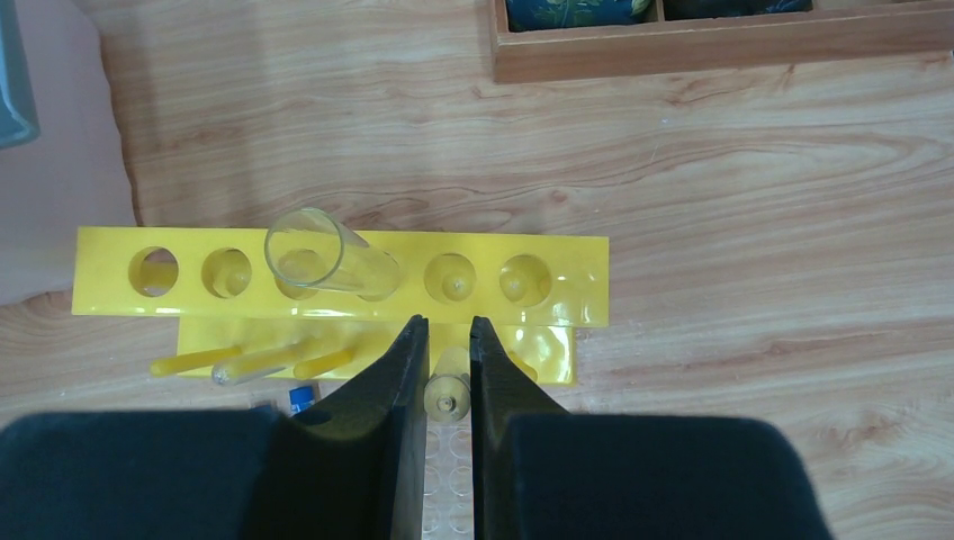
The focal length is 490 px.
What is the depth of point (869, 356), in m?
0.287
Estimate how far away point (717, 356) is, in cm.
28.8
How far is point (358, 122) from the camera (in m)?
0.303
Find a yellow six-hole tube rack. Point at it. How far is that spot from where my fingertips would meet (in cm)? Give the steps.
Where the fingertips would meet: at (453, 330), depth ≈ 14.9 cm
Yellow six-hole tube rack: at (190, 275), depth ≈ 20.5 cm
Ahead = object depth - fingertip depth = 20.5 - 14.9 = 5.6 cm
Right of the fingertips ≈ -11.4 cm
Down from the fingertips ≈ -1.6 cm
Straight-line distance = sqrt(ahead^2 + right^2 + down^2) = sqrt(5.6^2 + (-11.4)^2 + (-1.6)^2) = 12.8 cm
